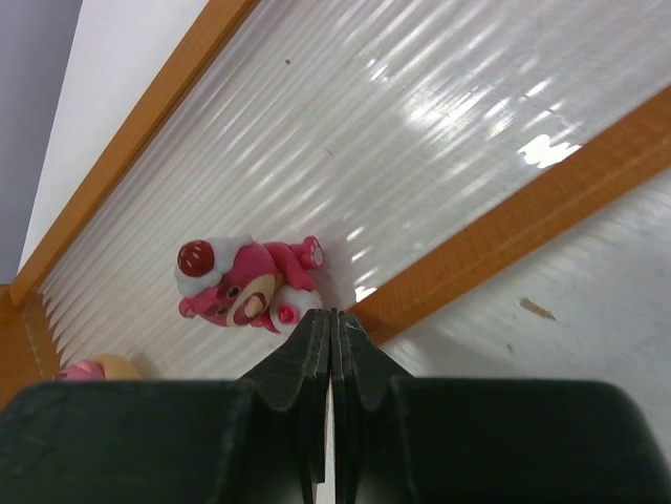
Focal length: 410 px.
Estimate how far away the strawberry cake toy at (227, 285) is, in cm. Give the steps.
Real span ≈ 5.4 cm
Edge pixels: (177, 285), (315, 285)
Span in the image = 315 − 177 = 138 px
Distance = focal length × real span ÷ span in the image = 410 × 5.4 ÷ 138 = 16.0 cm
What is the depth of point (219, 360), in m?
0.218
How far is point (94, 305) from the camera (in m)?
0.285
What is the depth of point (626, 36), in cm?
12.9
